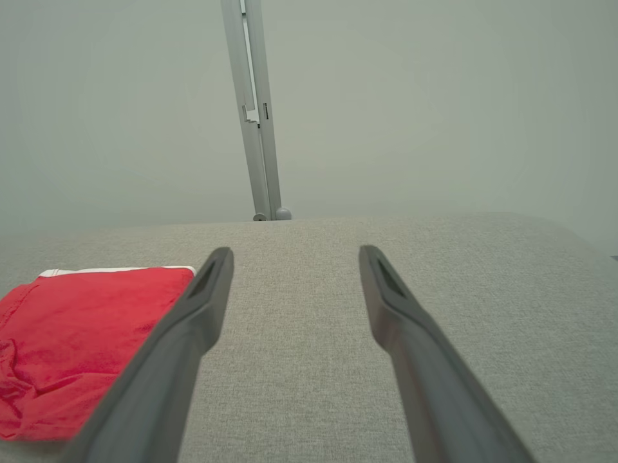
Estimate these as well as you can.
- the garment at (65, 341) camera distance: 9.4in
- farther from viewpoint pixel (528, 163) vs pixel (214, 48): pixel (528, 163)
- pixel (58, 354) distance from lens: 9.1in
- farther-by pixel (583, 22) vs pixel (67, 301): 13.2in
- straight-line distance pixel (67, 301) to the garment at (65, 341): 1.8in
